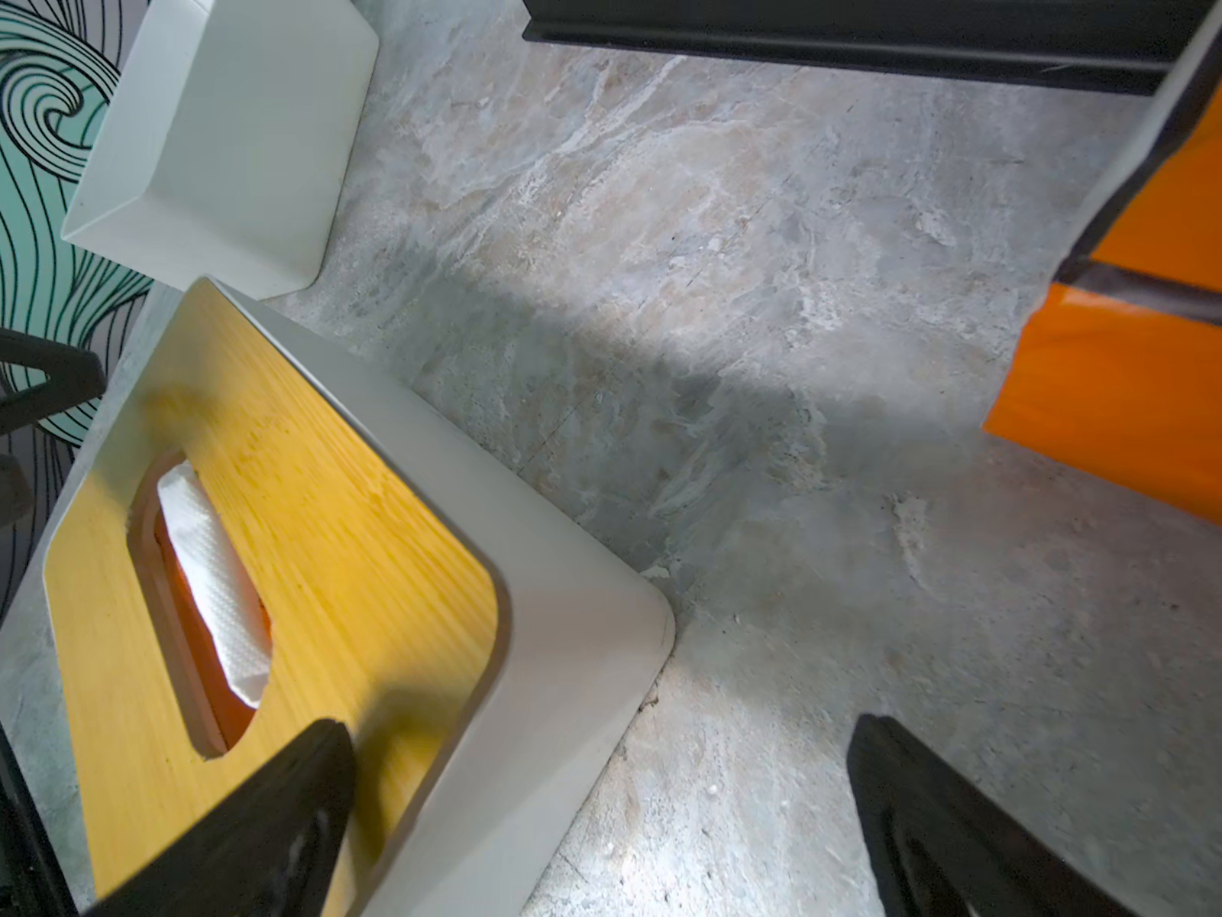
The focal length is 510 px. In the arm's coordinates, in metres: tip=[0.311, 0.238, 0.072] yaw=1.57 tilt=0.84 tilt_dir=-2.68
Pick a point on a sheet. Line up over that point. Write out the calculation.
Sheet: pixel (214, 571)
Where the gripper would land: (705, 688)
Offset right in the picture ≈ -0.109 m
Offset up in the picture ≈ 0.030 m
Picture right, in the arm's axes = (cos(yaw), sin(yaw)) = (cos(1.57), sin(1.57)) = (0.001, 1.000)
Picture up, in the arm's axes = (-sin(yaw), cos(yaw)) = (-1.000, 0.001)
Move = offset right × picture right + offset up × picture up = -0.109 × (0.001, 1.000) + 0.030 × (-1.000, 0.001) = (-0.030, -0.109) m
Target = tip + move = (0.311, 0.238) + (-0.030, -0.109) = (0.281, 0.129) m
Distance to move = √((-0.030)² + (-0.109)²) = 0.113 m
Lined up before the move (within 0.02 m)? 0.113 ≥ 0.02, so no
